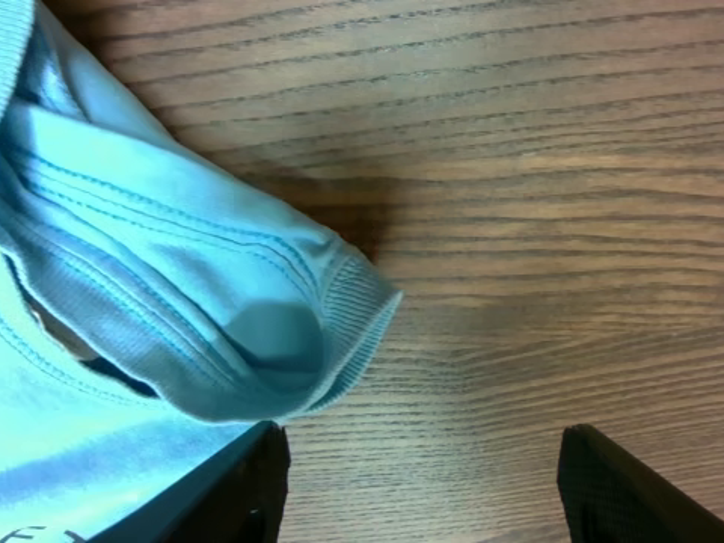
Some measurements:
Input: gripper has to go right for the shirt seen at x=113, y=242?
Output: No
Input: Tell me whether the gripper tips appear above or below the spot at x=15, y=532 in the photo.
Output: Above
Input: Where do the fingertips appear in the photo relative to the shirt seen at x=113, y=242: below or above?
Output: Below
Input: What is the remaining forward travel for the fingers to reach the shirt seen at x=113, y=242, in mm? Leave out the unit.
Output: 71
